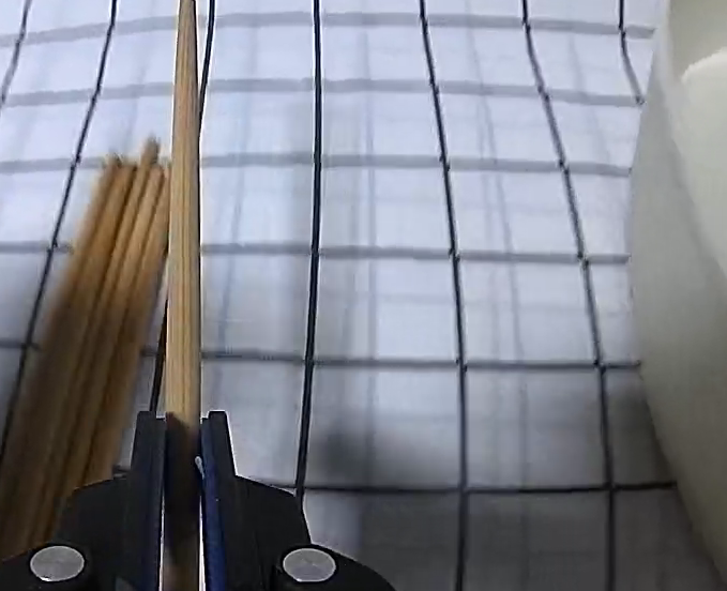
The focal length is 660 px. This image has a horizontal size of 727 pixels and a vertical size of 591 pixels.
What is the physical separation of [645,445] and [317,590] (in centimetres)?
15.1

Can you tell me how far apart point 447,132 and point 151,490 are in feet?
0.622

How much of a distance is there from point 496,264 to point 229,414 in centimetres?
10.0

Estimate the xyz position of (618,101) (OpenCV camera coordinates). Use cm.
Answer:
(11.4, -8.0, 26.1)

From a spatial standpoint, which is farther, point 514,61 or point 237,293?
point 514,61

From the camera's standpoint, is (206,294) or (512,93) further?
(512,93)

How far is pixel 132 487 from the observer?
93 mm

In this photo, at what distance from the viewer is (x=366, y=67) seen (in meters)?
0.261

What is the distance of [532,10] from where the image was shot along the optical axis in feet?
0.888

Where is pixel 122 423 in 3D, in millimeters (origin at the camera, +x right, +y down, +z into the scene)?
(-71, 39, 187)

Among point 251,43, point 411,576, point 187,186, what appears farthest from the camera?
point 251,43

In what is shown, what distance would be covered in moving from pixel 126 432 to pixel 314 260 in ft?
0.269

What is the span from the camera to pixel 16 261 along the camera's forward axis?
0.699 feet

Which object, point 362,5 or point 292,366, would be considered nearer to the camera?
point 292,366

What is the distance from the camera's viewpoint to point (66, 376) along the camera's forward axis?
0.192 m

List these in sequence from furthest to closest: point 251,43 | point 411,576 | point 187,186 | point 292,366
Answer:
point 251,43 > point 292,366 > point 411,576 > point 187,186

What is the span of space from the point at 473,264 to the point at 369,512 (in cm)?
8.8

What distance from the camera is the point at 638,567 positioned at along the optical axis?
17.5 centimetres

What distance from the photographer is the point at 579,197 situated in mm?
236

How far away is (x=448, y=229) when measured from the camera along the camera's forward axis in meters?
0.226

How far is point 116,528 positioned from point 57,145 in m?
0.202

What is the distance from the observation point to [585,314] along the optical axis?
213 millimetres

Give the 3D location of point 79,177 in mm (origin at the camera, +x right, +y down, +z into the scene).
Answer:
(-106, -46, 231)
